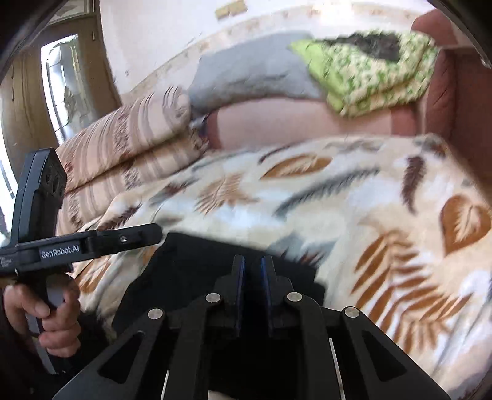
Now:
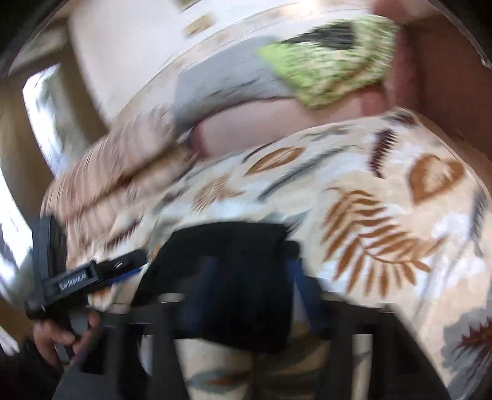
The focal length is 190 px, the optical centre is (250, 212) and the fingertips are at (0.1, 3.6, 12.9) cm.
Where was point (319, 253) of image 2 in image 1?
[347, 301]
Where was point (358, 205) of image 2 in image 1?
[394, 248]
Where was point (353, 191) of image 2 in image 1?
[390, 231]
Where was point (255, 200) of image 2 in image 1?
[272, 214]
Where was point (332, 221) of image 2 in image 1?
[367, 264]
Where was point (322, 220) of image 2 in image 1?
[356, 262]
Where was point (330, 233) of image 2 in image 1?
[363, 279]
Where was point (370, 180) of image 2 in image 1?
[404, 216]
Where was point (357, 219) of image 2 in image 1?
[392, 266]
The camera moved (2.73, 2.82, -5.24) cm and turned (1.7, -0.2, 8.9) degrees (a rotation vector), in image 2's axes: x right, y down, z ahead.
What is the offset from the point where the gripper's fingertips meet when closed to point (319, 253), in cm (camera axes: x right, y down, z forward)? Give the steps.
Match in image 1: (347, 301)
Lens distortion: too large to triangulate
Estimated depth ≈ 19.7 cm
Right of the camera ≈ 7.6 cm
Down from the camera ≈ 4.5 cm
From the fingertips = (right, down, depth) - fingertips = (7.6, 4.5, 19.7) - (0.1, 3.6, 12.9) = (7.5, 0.9, 6.8) cm
Would closing now pinch that exact spot? no
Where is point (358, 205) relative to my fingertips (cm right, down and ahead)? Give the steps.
Match in image 1: (394, 248)
Lens distortion: too large to triangulate
Estimated depth ≈ 21.2 cm
Right of the camera ≈ 13.5 cm
Down from the camera ≈ -0.9 cm
From the fingertips = (right, down, depth) - fingertips = (13.5, -0.9, 21.2) - (0.1, 3.6, 12.9) = (13.4, -4.5, 8.3) cm
Would closing now pinch that exact spot? no
